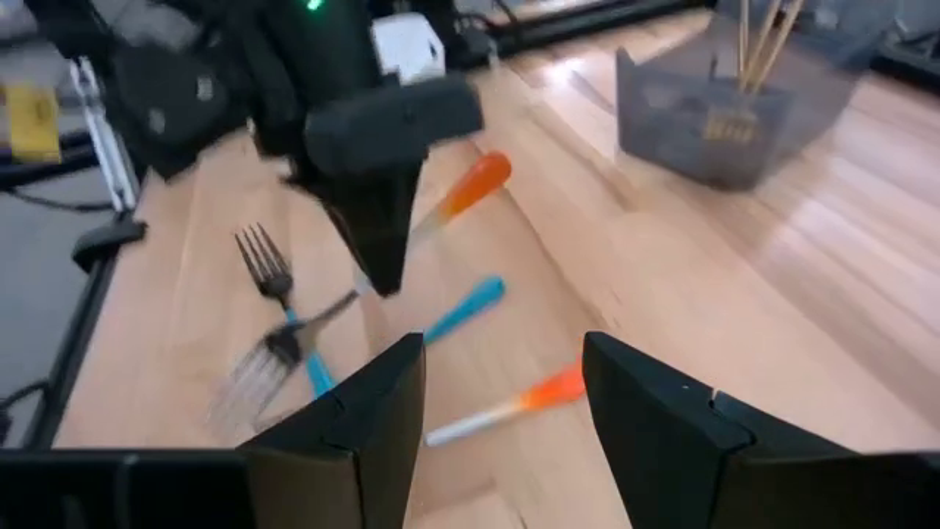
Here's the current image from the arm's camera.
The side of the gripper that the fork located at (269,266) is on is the left.
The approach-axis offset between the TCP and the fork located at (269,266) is twenty-five centimetres.
